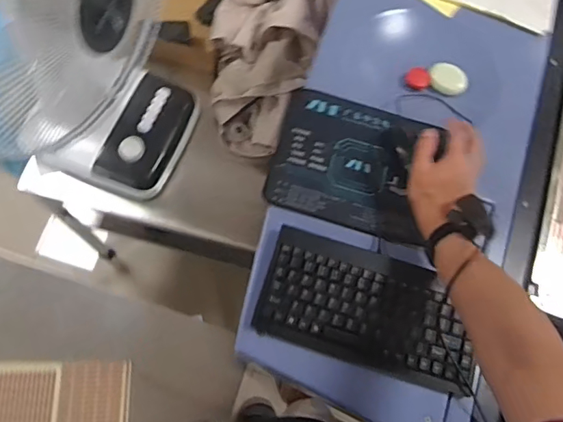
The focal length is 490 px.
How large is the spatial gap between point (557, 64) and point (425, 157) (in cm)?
35.8

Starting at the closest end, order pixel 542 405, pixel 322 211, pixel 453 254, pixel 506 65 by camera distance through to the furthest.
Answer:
pixel 542 405 < pixel 453 254 < pixel 322 211 < pixel 506 65

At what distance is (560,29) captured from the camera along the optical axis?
85.2 cm

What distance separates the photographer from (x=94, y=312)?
92.7 cm

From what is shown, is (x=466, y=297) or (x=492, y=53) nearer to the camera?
(x=466, y=297)

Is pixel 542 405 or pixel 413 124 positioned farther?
pixel 413 124

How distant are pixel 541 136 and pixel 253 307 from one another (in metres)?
0.523

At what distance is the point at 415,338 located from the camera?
64.1 cm

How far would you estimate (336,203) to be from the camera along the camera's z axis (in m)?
0.719

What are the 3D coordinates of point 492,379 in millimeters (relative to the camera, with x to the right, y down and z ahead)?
(197, 157, 464)

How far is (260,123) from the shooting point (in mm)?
998

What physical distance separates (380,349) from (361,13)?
509mm

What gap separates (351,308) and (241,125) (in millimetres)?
509

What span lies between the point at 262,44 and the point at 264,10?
2.73 inches

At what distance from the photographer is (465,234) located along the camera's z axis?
61.1 centimetres

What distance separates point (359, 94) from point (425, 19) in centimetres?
20.5

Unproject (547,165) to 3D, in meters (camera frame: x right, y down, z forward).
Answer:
(0.406, -0.069, 0.762)

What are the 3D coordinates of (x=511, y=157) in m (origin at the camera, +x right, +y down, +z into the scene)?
(0.354, -0.082, 0.767)

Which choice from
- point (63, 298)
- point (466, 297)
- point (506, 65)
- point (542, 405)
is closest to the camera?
point (542, 405)

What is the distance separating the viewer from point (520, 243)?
72.1 centimetres

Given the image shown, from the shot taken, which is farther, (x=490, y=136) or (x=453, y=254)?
(x=490, y=136)

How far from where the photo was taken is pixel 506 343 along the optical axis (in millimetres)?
473

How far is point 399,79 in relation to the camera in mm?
831
